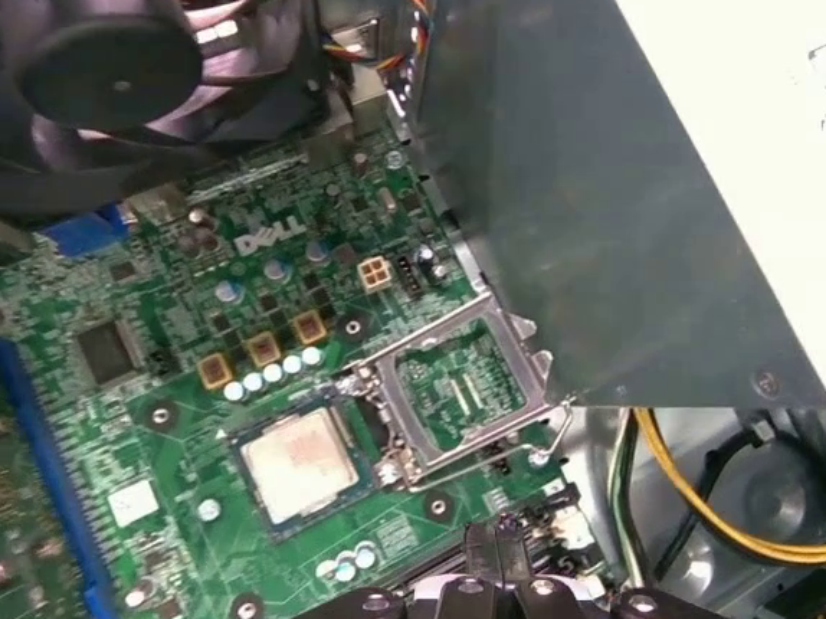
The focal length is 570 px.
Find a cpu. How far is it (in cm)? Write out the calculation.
Pixel: (295, 462)
Edge pixels: (256, 486), (343, 445)
Size in the image = sqrt((343 - 256)**2 + (486 - 445)**2) = 96 px
Real size ~ 3.3 cm
Depth = focal length * real size / size in the image = 570 * 3.3 / 96 = 19.6 cm
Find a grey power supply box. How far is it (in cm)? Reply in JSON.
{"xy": [691, 174], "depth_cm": 9.8}
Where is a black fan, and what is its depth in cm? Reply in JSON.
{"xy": [131, 59], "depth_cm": 12.0}
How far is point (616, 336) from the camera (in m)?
0.151
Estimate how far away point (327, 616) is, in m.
0.100
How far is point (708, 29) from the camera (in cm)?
9.8
